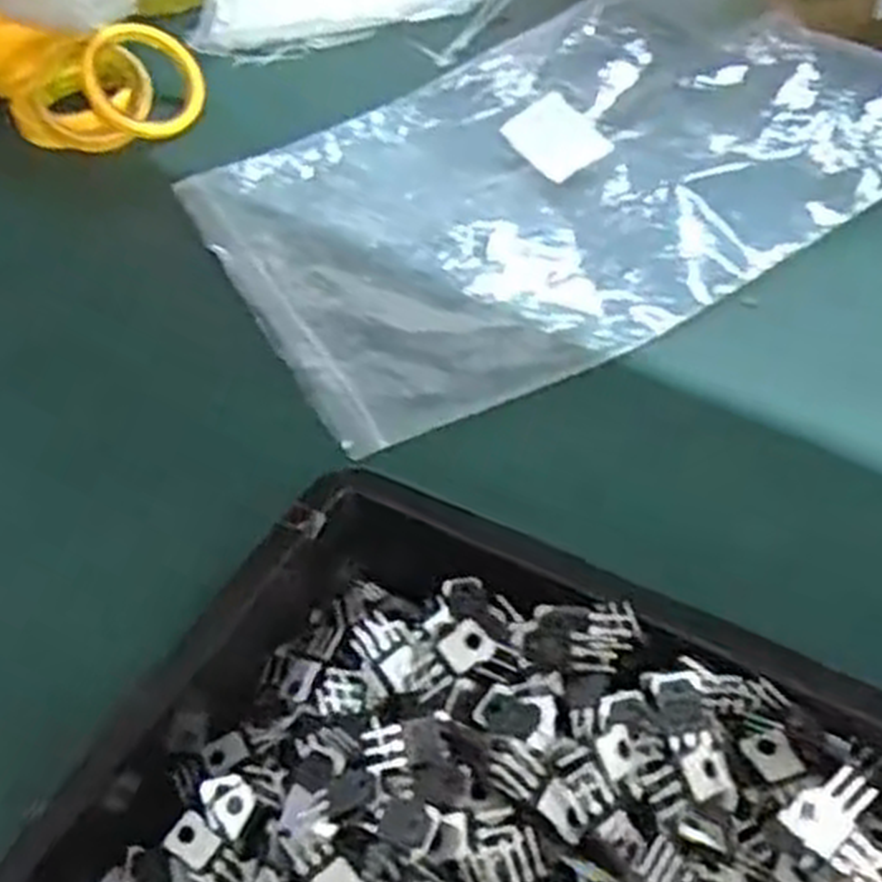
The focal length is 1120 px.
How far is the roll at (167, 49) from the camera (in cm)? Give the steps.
Edge pixels: (83, 81), (206, 81)
True span ≈ 9.5 cm
Span in pixels = 206 - 83 = 123 px
Distance = focal length * true span / span in pixels = 1120 * 9.5 / 123 = 86.5 cm
